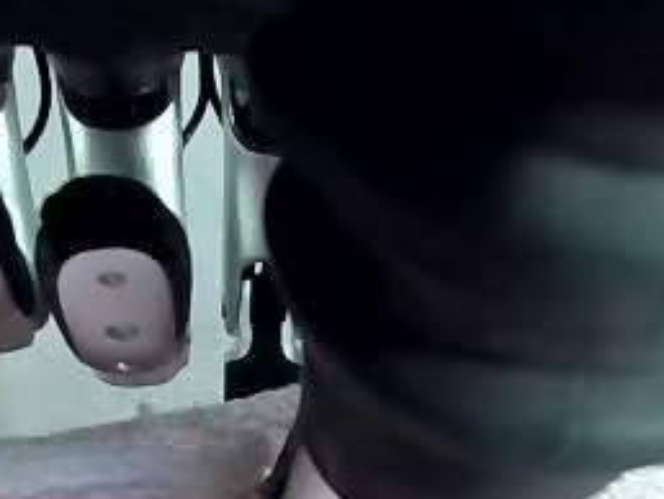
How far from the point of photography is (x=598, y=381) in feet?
0.21

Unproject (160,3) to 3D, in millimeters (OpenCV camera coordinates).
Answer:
(-16, -22, 75)

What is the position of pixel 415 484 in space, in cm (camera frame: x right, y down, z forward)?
(0.8, 2.3, 7.5)

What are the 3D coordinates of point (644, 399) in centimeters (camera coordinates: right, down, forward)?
(2.4, 1.2, 6.4)

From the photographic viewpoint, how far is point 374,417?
70 millimetres

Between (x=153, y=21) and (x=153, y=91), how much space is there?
30mm

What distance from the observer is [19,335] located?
106 millimetres

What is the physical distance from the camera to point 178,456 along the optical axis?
9.9cm

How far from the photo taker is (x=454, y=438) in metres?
0.07

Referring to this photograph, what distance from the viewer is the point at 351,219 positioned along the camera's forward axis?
0.06m

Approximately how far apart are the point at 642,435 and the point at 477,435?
13 mm

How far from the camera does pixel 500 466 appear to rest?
0.227 ft

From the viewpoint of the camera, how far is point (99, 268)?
10.3cm

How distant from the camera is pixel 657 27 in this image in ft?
0.17
